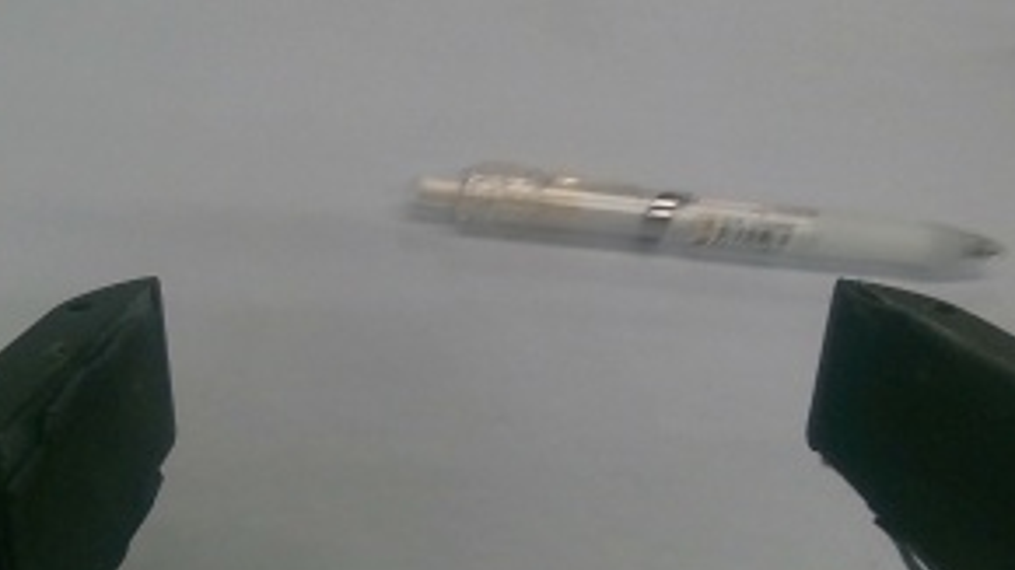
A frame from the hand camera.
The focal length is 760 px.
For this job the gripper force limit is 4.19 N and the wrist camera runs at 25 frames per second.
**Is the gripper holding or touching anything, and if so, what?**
Nothing, it looks empty

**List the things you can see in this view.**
A pen, two dark gripper fingers, a light surface

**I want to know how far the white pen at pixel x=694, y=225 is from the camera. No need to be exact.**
That's 7in.

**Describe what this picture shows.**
A white and clear pen with a silver band lies on a plain light grey surface, with two dark gripper fingers in the lower corners.

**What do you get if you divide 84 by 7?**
Dividing 84 by 7 gives 12.

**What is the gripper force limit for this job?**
The gripper force limit is 4.19 N.

